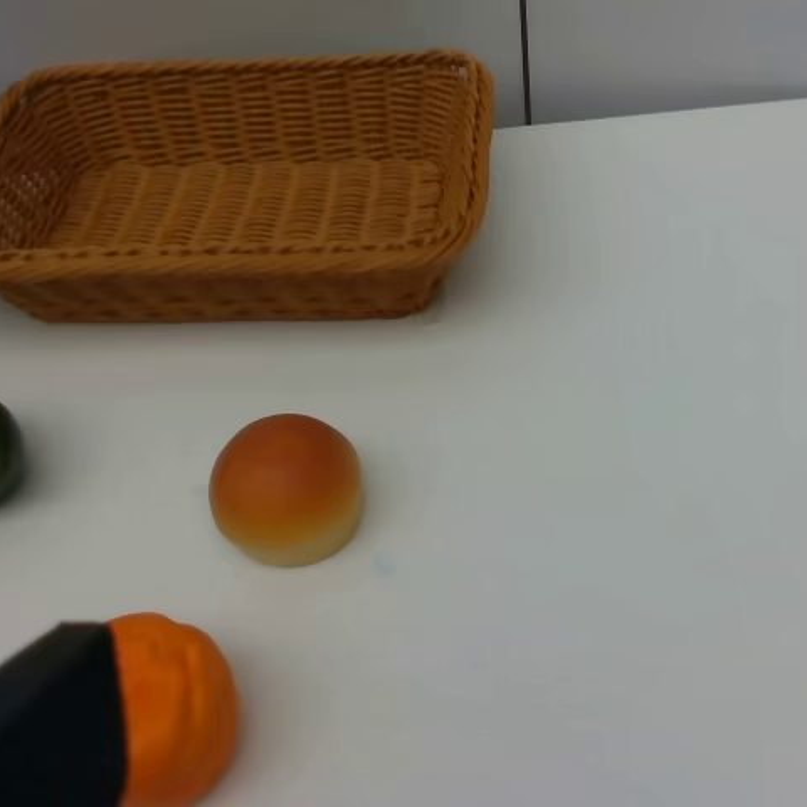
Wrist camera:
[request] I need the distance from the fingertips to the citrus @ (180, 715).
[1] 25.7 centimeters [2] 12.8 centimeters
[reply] 1
